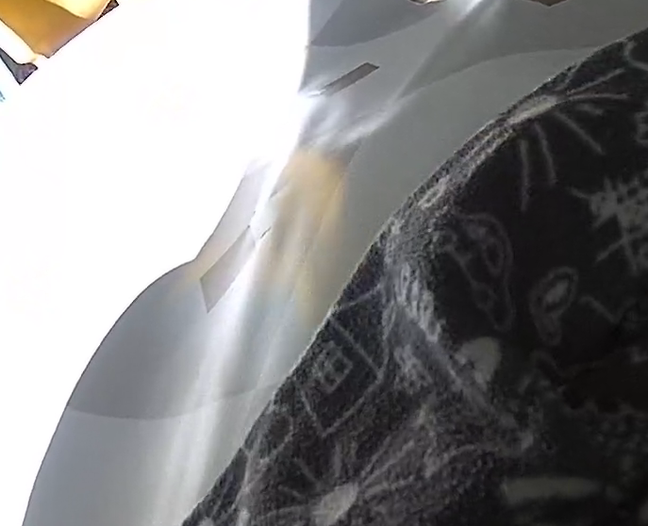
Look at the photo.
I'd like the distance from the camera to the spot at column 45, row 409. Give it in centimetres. 35.5 centimetres
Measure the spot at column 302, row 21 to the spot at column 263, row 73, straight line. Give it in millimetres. 77 millimetres
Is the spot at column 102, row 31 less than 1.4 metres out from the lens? yep
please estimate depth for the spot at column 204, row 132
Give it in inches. 20.1 inches
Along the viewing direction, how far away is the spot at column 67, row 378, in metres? 0.369 metres
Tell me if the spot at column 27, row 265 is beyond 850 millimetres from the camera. nope
